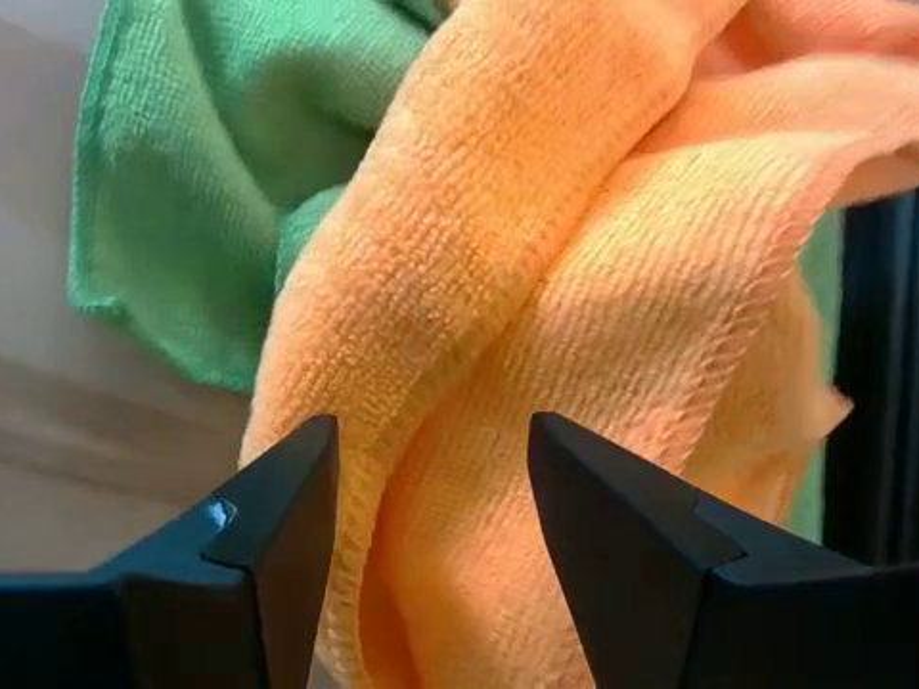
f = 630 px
How far left or right of the fingertips is the orange towel located at column 544, row 268? No need to be exact.
=> Estimate: 0.02 m to the right.
Would a 0.05 m advance of the TCP along its approach vector fall short of the orange towel located at column 544, row 268?
=> No.
Is my end effector aligned on the lime green microfiber towel located at column 238, row 88 inside 0.043 m?
=> No.
Tool tip moves 0.02 m along its heading. Still short of the lime green microfiber towel located at column 238, row 88 afterwards?
=> Yes.
